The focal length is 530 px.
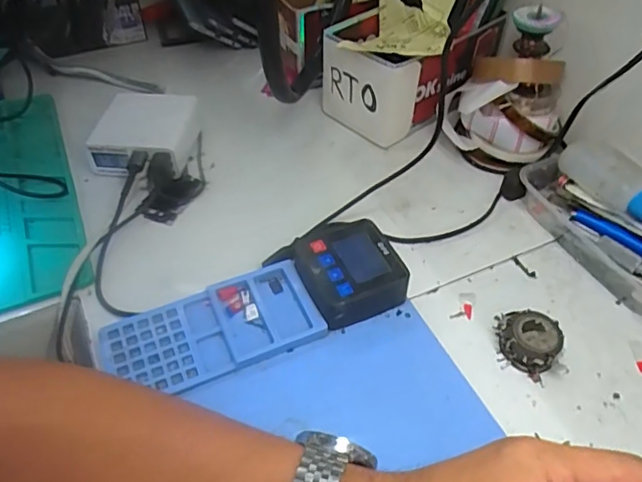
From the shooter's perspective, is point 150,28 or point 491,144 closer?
point 491,144

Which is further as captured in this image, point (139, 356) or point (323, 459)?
point (139, 356)

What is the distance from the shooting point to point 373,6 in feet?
1.856

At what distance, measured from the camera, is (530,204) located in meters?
0.493

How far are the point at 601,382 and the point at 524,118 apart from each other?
0.254m

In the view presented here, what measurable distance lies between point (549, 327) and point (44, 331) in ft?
1.256

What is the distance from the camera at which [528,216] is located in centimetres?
49.2

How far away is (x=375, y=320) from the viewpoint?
400mm

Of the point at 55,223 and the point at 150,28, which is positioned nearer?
the point at 55,223

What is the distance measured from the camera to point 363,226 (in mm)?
425

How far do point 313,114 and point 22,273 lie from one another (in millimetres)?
320

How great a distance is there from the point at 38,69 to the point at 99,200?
24.6cm

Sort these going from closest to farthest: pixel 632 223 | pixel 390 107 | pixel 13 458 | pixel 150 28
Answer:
1. pixel 13 458
2. pixel 632 223
3. pixel 390 107
4. pixel 150 28

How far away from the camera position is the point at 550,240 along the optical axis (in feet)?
1.534

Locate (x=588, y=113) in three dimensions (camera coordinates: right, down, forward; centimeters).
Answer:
(25.0, -11.9, 49.8)

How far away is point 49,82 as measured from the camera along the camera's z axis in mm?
663

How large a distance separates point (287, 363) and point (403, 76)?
0.288 m

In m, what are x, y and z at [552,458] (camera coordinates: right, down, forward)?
(0.103, 0.096, 0.237)

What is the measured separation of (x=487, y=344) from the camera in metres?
0.393

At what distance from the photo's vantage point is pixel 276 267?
41.7 centimetres

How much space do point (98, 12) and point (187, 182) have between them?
1.098 feet

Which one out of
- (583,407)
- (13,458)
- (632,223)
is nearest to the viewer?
(13,458)

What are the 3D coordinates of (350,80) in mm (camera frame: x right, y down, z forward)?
(30, -162, 539)
